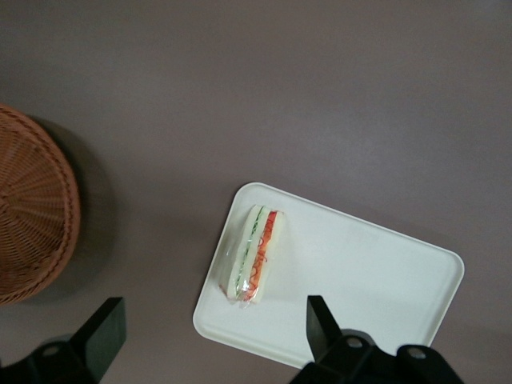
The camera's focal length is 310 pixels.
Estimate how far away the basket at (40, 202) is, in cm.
43.5
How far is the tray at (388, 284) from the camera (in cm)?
50.8
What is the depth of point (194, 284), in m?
0.500
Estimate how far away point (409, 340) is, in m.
0.507
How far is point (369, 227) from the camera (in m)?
0.483
